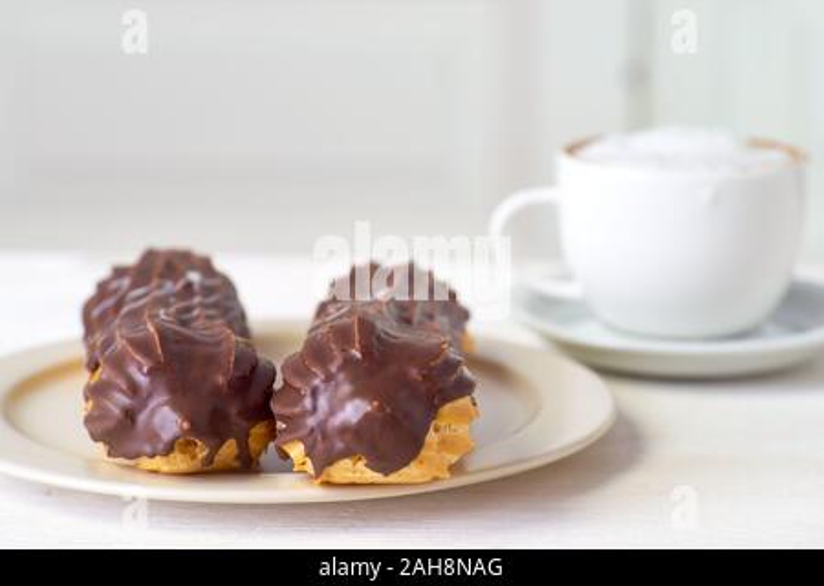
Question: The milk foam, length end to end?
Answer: 8.1cm

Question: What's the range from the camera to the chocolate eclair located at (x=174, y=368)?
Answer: 58.9cm

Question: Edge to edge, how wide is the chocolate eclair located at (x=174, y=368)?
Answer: 5.2cm

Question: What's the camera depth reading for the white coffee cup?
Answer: 72.4cm

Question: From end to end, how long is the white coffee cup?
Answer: 11.3cm

